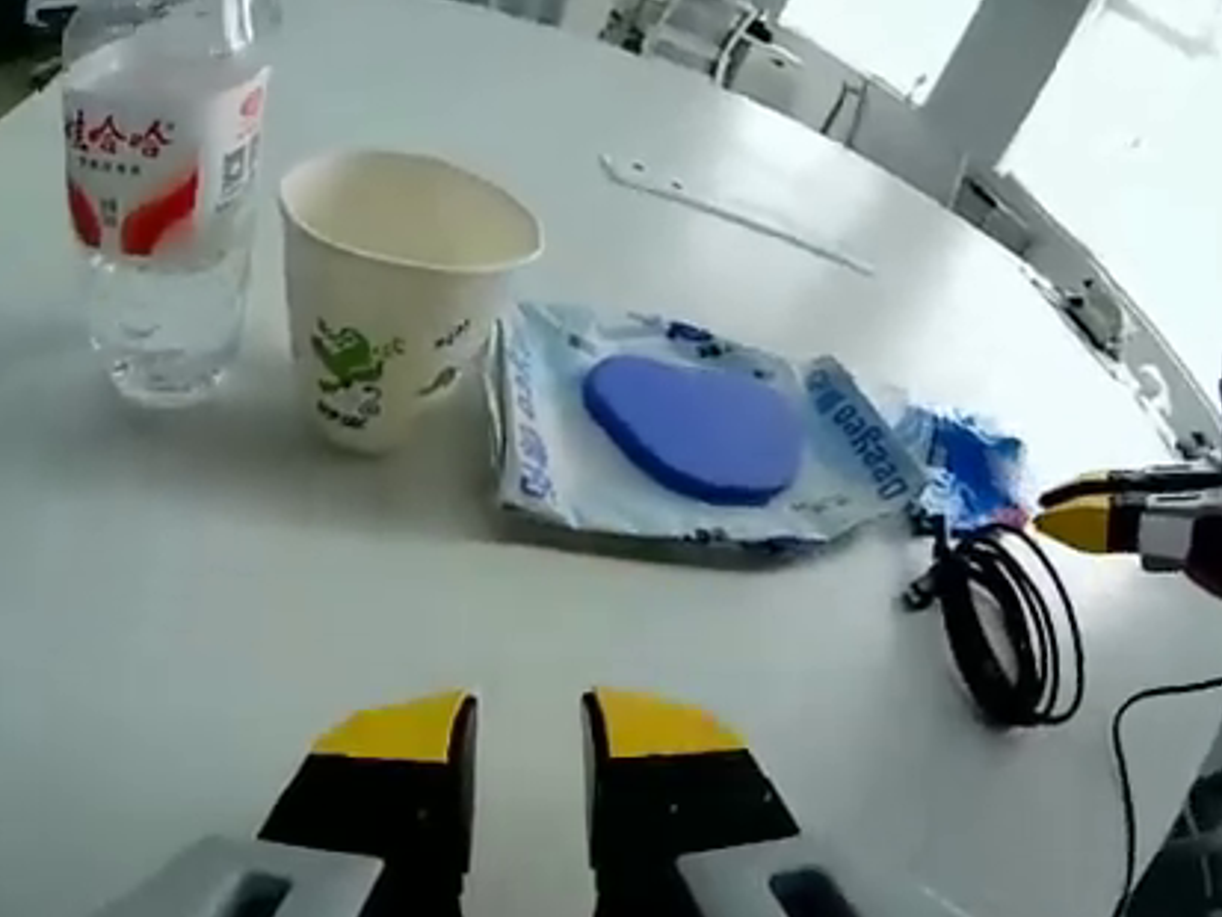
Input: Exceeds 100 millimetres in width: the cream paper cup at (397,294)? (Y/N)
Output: N
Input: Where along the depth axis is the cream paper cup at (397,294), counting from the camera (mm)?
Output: Approx. 150 millimetres
